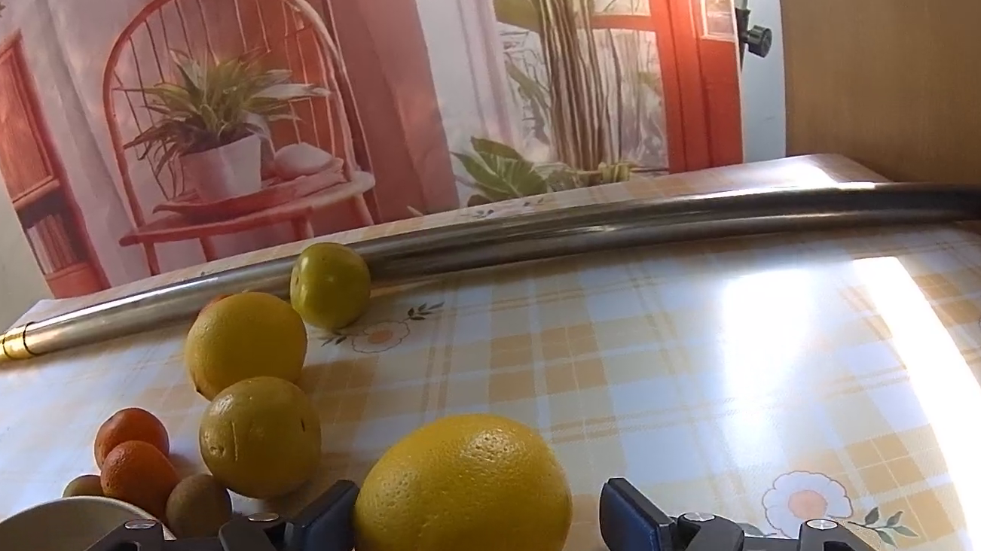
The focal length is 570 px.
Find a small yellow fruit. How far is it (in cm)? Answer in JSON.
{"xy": [328, 281], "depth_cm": 28.7}
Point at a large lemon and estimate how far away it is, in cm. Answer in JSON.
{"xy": [462, 512], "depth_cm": 11.1}
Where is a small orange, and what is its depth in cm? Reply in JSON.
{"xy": [136, 475], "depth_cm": 18.4}
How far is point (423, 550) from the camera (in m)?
0.11
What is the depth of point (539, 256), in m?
0.32
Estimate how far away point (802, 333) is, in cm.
22.5
